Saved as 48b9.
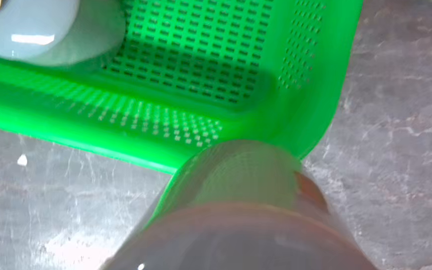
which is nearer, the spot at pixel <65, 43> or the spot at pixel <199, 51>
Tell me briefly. Closer: the spot at pixel <65, 43>
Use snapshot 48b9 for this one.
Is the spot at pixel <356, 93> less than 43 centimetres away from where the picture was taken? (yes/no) Yes
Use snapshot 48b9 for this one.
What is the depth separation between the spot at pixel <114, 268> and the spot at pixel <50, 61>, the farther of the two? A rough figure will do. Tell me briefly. Close to 17 centimetres.
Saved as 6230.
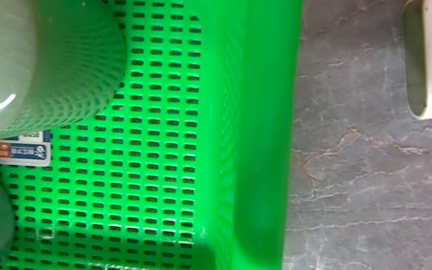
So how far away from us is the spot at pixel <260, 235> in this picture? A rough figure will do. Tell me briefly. About 11 centimetres from the camera.
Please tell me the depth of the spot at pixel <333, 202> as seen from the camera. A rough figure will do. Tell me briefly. Looks like 20 centimetres.
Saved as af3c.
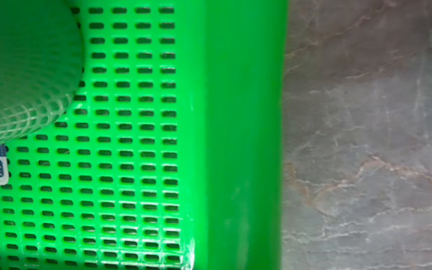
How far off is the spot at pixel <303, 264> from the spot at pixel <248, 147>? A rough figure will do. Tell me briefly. Roughly 13 centimetres in a straight line.
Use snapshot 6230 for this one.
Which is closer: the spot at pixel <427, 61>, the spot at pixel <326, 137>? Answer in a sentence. The spot at pixel <427, 61> is closest.
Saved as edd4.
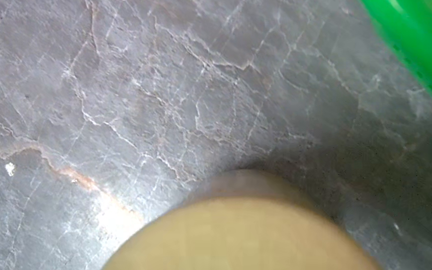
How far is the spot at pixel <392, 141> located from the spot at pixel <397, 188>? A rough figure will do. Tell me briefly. Just about 2 centimetres.
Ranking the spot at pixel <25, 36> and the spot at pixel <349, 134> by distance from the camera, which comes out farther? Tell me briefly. The spot at pixel <25, 36>, by depth.
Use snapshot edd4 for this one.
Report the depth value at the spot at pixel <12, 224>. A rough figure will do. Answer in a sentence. It's 19 centimetres away.
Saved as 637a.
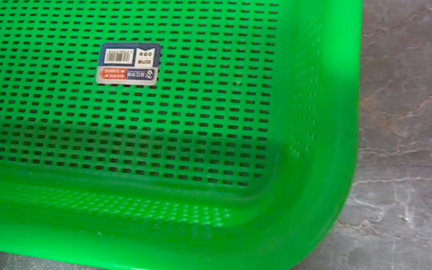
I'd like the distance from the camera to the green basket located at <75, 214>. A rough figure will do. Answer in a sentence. The camera is 20 centimetres from the green basket located at <75, 214>.
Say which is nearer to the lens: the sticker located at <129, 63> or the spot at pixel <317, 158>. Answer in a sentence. Pretty sure it's the spot at pixel <317, 158>.
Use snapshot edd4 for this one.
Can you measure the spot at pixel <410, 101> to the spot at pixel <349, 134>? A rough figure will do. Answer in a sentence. I get 3 centimetres.
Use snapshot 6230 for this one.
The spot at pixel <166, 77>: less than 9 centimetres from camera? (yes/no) No
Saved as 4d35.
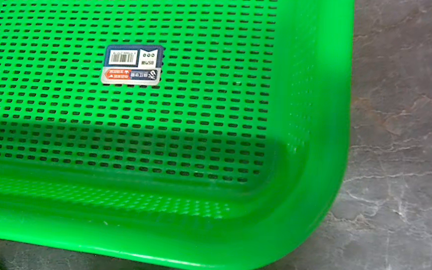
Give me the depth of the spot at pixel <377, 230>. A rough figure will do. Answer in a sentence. The spot at pixel <377, 230> sits about 23 centimetres away.
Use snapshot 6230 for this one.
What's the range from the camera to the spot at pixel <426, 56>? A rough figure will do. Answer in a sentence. I'd estimate 16 centimetres.
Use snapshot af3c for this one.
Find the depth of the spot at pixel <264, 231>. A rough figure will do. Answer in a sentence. The camera is 7 centimetres from the spot at pixel <264, 231>.
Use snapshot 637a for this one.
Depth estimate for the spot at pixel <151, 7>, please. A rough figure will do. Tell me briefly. About 30 centimetres.
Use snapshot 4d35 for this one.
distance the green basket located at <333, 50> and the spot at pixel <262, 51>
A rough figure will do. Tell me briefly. ~12 centimetres
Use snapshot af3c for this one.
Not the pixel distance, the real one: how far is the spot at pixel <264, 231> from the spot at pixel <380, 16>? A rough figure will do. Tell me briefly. Looks like 12 centimetres.
